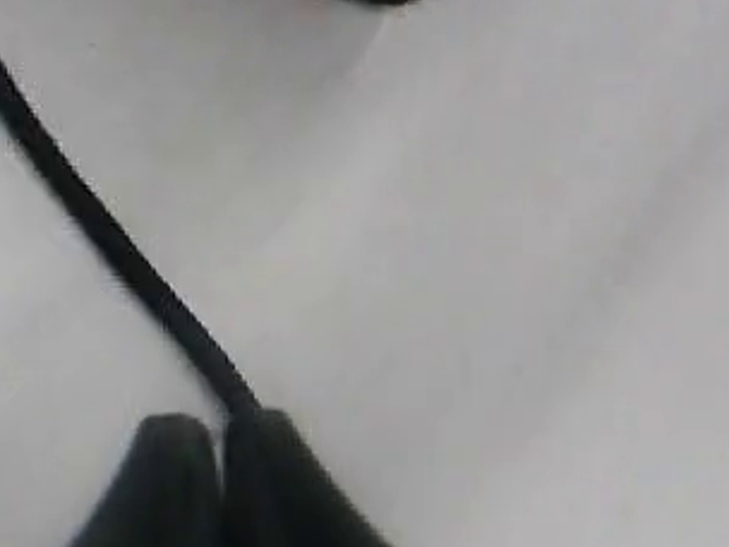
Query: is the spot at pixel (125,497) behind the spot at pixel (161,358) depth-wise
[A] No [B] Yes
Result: A
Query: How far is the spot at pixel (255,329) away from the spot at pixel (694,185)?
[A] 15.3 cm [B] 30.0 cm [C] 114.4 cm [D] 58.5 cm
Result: A
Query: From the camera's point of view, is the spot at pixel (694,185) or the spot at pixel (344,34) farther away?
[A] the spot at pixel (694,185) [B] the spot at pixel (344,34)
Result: A
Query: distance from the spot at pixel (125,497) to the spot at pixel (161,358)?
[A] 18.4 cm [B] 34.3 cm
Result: A
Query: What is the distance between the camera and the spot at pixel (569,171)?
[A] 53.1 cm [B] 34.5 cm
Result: B
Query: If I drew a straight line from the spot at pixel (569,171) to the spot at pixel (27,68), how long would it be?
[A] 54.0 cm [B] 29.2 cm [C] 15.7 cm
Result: C
